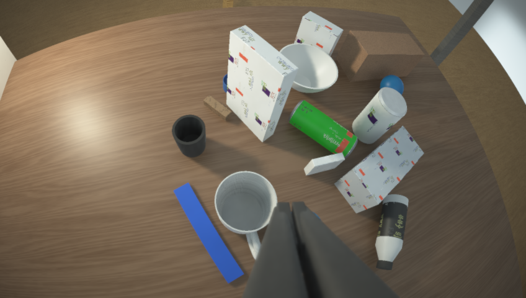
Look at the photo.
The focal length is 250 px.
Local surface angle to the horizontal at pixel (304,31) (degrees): 90
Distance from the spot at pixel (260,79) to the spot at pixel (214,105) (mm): 152
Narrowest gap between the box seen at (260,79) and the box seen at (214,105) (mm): 9
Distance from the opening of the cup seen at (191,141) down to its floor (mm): 56
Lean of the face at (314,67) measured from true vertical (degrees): 38
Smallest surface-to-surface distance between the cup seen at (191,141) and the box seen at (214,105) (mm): 53
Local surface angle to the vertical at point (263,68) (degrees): 0
